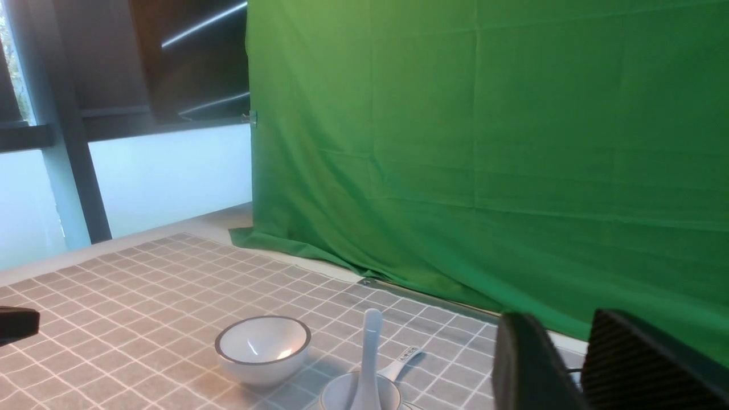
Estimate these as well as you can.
what is distance of the spot at pixel x=549, y=392 to the camera
Answer in centimeters. Say it as you would aloud. eight centimetres
what is distance of the spot at pixel x=72, y=156 to the camera
Answer in centimeters. Say it as you would aloud. one hundred sixty-five centimetres
what is distance of the spot at pixel x=89, y=147 to the camera
Answer in centimeters. Say it as you would aloud. one hundred seventy-one centimetres
what is distance of the spot at pixel x=370, y=95 to the camera
Answer in centimeters. Say it as you would aloud. eighty-eight centimetres
what is distance of the spot at pixel x=501, y=288 to the camera
Answer in centimeters. Say it as you would aloud. seventy-nine centimetres
what is distance of the spot at pixel x=301, y=282 to the camera
Answer in centimeters. Say it as you would aloud. ninety-one centimetres
I'd like the distance from the camera to the spot at pixel x=268, y=55. Answer in centimeters. Say it as you would aloud. one hundred one centimetres
What is the distance between the spot at pixel x=89, y=147 and the spot at pixel x=370, y=95, measured point to point, in centimeters? Say it as you would aloud. one hundred twenty-five centimetres
